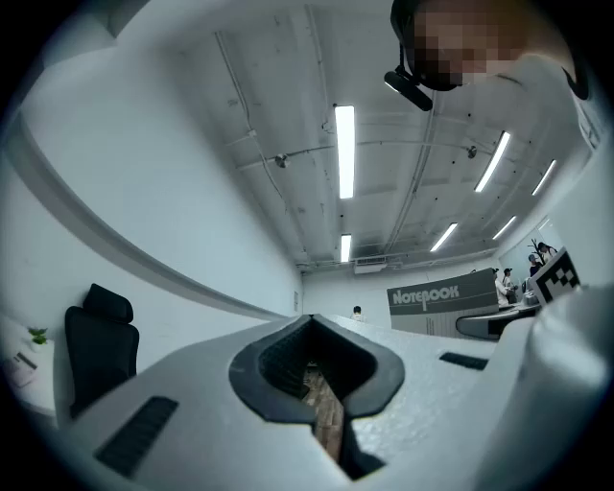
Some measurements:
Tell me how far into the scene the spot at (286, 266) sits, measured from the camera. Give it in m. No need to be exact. approx. 3.7 m
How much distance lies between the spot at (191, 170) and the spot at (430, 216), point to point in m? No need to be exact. approx. 5.2 m
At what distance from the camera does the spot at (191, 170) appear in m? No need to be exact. approx. 1.1 m
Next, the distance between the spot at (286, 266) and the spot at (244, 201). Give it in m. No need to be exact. approx. 2.1 m
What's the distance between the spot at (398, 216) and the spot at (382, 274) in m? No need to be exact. approx. 2.3 m
